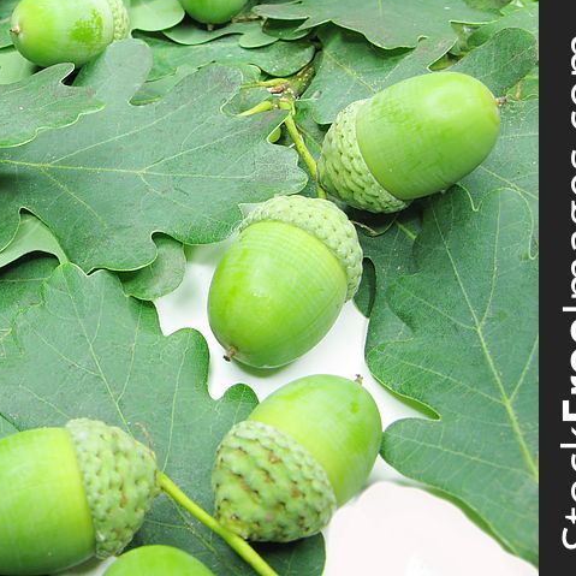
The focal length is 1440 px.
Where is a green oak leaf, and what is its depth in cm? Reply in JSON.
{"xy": [134, 170], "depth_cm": 21.8}
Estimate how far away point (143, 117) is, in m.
0.22
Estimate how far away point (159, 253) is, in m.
0.21
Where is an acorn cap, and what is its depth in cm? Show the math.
Location: (113, 481)
Opposite edges: (100, 421), (126, 545)
Apparent size = √((126 - 100)² + (545 - 421)²) = 127 px
Real size ≈ 1.5 cm
Distance = focal length · real size / apparent size = 1440 · 1.5 / 127 = 17.0 cm
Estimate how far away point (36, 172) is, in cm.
22.2
